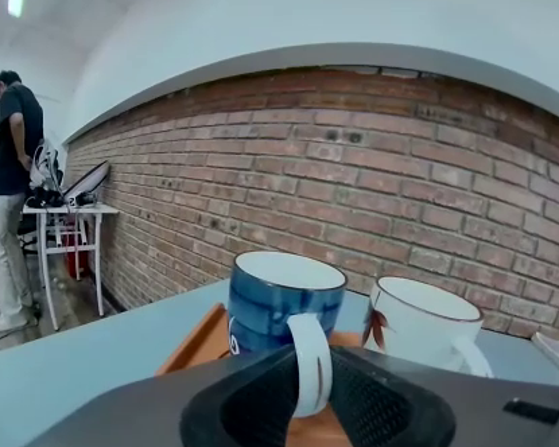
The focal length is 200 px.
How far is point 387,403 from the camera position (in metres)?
0.049

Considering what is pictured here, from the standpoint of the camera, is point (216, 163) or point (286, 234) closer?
point (286, 234)

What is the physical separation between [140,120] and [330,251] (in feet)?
4.475

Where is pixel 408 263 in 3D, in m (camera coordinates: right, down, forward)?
(0.337, 0.098, 0.458)

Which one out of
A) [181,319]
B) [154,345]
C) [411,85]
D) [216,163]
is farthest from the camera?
[216,163]

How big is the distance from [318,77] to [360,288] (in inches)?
26.68

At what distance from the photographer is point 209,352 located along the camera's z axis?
0.145 metres

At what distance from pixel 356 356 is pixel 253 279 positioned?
6.7cm

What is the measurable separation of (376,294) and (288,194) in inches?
21.08

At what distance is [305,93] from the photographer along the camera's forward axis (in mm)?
617

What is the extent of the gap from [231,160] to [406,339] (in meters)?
0.761

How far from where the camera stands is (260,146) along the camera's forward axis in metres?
0.687

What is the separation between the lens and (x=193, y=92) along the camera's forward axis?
0.880 m

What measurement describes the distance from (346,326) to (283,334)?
0.315 meters

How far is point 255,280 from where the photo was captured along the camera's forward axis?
0.110 meters

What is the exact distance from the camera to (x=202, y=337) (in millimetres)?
157

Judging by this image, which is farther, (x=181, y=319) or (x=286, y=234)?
(x=286, y=234)

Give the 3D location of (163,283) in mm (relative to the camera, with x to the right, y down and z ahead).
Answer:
(-589, 285, 941)

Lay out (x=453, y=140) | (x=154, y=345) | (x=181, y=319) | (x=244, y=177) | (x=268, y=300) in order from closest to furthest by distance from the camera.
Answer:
(x=268, y=300) < (x=154, y=345) < (x=181, y=319) < (x=453, y=140) < (x=244, y=177)

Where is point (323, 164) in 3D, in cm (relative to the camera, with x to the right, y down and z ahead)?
(12.7, -17.4, 58.1)

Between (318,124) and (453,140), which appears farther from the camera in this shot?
(318,124)

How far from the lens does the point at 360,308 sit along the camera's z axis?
0.433 m

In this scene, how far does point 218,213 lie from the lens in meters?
0.761
